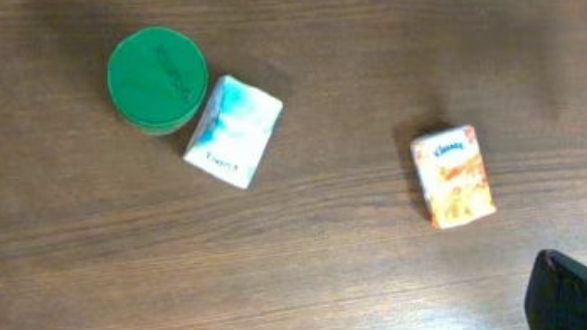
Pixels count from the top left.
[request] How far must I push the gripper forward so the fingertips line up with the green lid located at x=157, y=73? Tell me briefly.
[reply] Approx. 26.0 cm.
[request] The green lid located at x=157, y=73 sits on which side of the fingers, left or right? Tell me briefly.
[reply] Left, judging by the image.
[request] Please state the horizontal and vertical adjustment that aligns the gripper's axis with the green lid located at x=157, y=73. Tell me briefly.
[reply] Move the gripper 6.9 cm left and 7.6 cm down.
